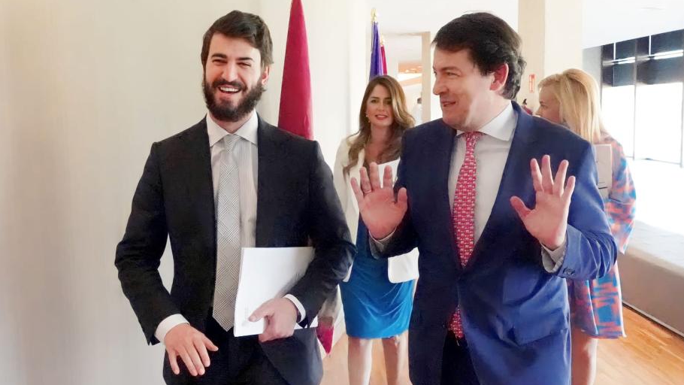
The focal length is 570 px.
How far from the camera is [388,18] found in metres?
11.1

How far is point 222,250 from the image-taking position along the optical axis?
1.43 m

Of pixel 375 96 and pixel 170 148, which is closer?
pixel 170 148

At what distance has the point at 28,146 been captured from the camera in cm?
153

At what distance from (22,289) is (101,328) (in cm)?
38

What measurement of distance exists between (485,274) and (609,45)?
19.0 meters

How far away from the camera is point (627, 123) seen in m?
17.7

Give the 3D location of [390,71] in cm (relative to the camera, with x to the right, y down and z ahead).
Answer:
(159, -395, 1871)

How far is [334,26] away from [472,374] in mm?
3143

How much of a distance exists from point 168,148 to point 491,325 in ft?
3.02

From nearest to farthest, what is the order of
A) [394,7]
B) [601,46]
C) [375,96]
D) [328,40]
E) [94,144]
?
[94,144]
[375,96]
[328,40]
[394,7]
[601,46]

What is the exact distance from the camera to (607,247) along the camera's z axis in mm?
1373

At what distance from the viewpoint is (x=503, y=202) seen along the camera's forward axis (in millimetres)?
1363

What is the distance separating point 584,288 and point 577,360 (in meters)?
0.37

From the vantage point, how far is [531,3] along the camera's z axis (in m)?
6.74

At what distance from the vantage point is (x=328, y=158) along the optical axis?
394 cm

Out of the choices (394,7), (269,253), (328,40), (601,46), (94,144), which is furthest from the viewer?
(601,46)

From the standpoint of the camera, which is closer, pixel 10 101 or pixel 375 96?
pixel 10 101

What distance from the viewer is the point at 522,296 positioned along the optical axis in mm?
1378

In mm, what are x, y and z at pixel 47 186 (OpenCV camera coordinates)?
(-835, -16, 1604)

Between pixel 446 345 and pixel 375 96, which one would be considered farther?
pixel 375 96

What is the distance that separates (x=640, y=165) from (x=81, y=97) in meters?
17.2

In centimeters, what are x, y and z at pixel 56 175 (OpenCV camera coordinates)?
(-83, -5, 164)
